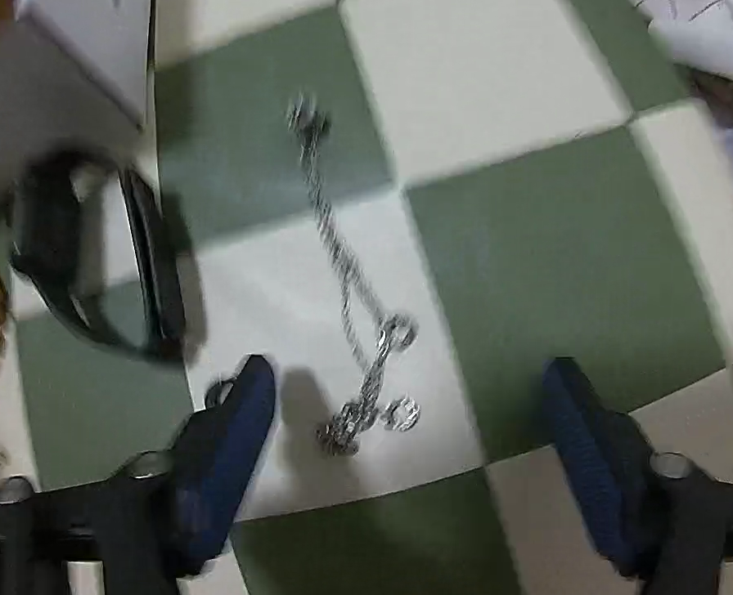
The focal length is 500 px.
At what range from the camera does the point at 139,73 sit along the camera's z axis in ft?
0.50

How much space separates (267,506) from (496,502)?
60 millimetres

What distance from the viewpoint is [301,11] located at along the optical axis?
0.511 ft

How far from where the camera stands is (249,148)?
148mm

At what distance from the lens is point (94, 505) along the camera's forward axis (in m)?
0.07

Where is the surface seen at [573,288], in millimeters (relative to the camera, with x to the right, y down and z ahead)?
(54, -2, 124)

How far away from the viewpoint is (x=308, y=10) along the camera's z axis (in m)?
0.15

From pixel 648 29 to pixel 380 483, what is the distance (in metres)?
0.17

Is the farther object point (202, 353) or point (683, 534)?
point (202, 353)

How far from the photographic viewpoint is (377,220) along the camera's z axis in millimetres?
137

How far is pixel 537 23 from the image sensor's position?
14.0 cm

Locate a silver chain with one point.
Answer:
(359,324)

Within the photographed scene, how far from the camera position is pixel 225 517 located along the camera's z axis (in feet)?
0.28

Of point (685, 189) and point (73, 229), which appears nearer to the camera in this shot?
point (685, 189)

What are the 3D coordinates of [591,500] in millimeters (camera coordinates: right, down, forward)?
(39, 38, 80)

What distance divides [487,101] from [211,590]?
16.7 cm

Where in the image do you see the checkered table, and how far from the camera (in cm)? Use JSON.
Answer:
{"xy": [493, 71], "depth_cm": 13.9}

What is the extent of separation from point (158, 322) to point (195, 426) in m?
0.04
